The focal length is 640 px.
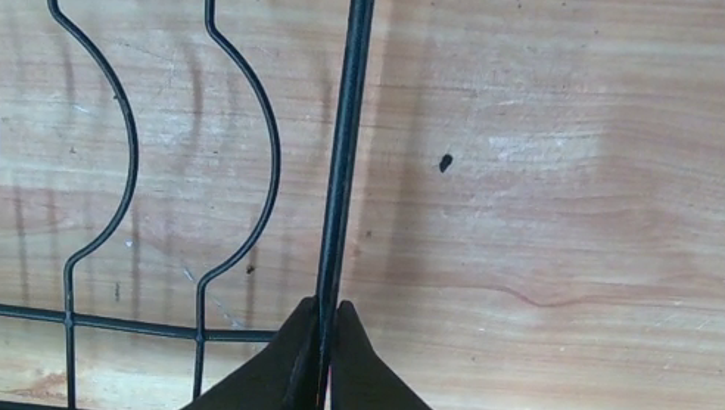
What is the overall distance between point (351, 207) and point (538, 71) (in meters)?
0.061

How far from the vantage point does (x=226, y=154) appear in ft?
0.574

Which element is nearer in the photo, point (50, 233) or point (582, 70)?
point (582, 70)

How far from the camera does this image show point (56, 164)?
0.586 ft

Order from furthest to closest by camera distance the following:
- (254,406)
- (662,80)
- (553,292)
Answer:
(553,292)
(662,80)
(254,406)

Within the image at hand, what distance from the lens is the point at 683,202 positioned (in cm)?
17.3

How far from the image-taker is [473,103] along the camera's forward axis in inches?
6.57

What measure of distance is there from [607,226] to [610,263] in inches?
0.45

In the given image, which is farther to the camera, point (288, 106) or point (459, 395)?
point (459, 395)

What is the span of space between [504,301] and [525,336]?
0.045 ft

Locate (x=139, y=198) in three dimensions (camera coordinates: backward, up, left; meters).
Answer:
(-0.181, 0.002, 0.064)

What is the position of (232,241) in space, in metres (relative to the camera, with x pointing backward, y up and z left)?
(-0.184, -0.011, 0.038)

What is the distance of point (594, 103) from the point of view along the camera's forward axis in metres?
0.165

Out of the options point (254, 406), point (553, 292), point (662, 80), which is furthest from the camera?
point (553, 292)

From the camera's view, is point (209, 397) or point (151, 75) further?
point (151, 75)

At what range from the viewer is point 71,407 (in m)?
0.207

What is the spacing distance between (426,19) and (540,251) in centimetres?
7.1

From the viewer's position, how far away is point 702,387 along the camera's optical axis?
0.191 m

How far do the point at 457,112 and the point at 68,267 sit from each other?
123 millimetres

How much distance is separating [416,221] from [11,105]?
0.383 feet

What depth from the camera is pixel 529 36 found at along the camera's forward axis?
0.527 ft

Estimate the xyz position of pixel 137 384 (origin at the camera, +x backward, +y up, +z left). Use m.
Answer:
(-0.203, -0.058, 0.073)

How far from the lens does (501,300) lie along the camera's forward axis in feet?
0.609
